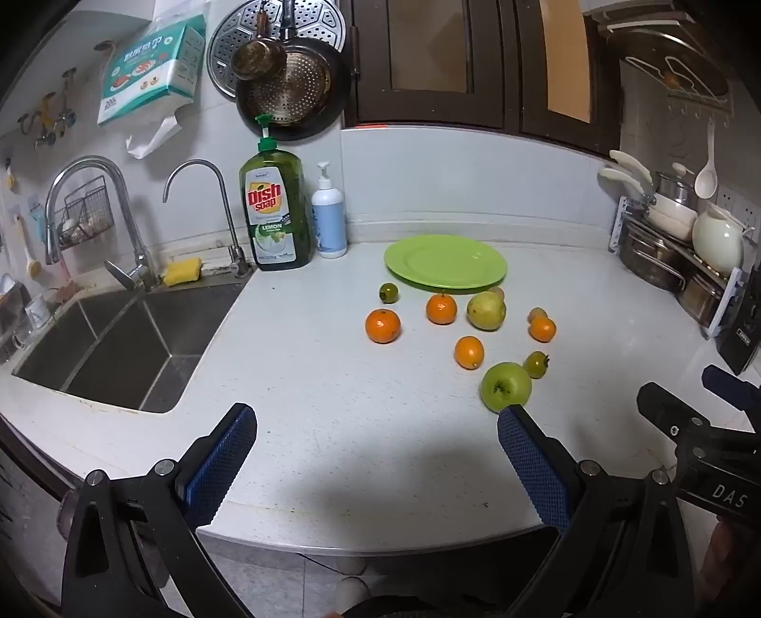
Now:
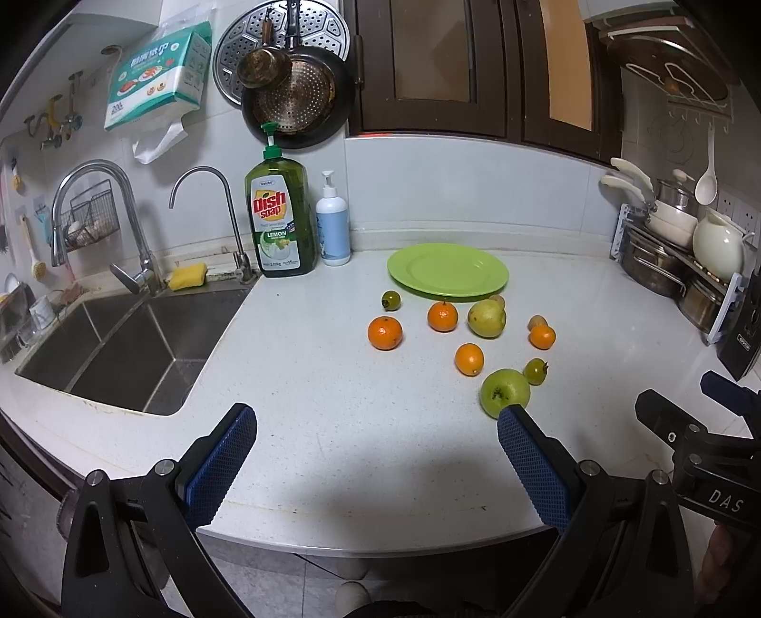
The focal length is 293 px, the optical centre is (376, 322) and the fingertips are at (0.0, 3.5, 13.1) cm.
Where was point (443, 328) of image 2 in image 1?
[442, 321]
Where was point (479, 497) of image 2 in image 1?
[480, 494]
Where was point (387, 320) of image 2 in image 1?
[385, 313]
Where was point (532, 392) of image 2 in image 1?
[534, 386]
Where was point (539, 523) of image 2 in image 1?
[539, 522]
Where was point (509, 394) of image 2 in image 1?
[511, 387]
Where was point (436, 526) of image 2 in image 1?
[436, 524]
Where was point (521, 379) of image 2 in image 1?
[522, 372]
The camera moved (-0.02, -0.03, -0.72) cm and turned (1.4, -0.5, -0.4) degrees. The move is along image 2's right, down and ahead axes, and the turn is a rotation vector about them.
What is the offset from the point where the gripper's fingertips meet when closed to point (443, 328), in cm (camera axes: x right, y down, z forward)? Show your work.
Same point in image 1: (442, 321)
Lens distortion: small
With the camera's turn undone = (442, 321) rotated by (-1.4, 0.5, 0.4) degrees = (445, 329)
Parallax in x = 445 - 443 = 2 px, too small to triangulate
Depth ~ 37.7 cm
Right of the camera ~ 8.8 cm
Down from the camera ~ 0.8 cm
Offset = (right, down, depth) - fingertips = (8.8, 0.8, 37.7) - (0.0, 3.5, 13.1) = (8.8, -2.7, 24.6) cm
If I closed now, would that point be between the fingertips? no
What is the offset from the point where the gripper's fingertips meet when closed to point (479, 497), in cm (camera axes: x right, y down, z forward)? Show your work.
Same point in image 1: (480, 494)
Lens distortion: too large to triangulate
Depth ~ 20.1 cm
Right of the camera ~ 8.5 cm
Down from the camera ~ 14.6 cm
Offset = (right, down, depth) - fingertips = (8.5, 14.6, 20.1) - (0.0, 3.5, 13.1) = (8.5, 11.1, 7.0) cm
If I closed now, would that point be between the fingertips? no
